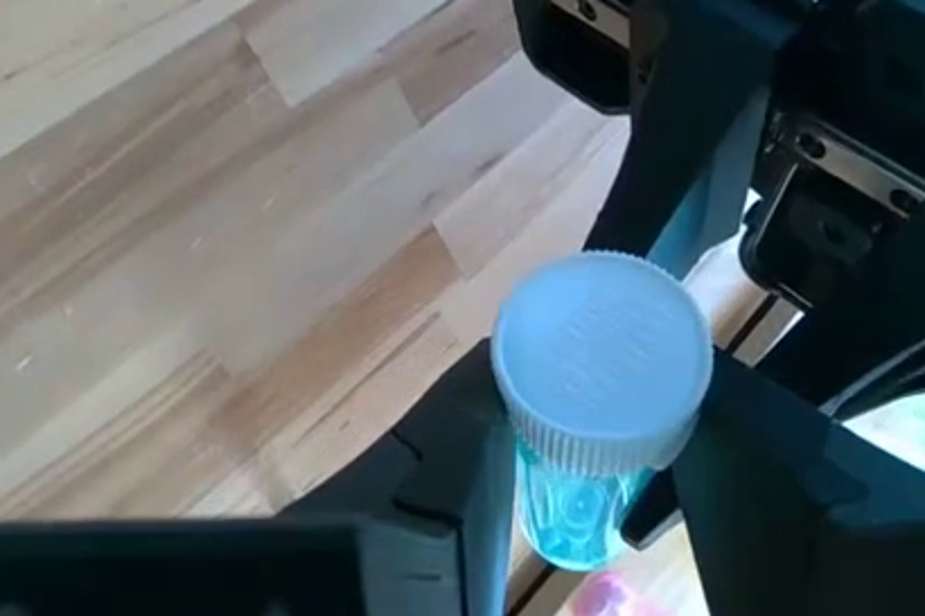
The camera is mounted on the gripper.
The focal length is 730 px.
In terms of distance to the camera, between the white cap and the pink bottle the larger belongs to the pink bottle.
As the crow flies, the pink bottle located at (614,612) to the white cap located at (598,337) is 23 cm.
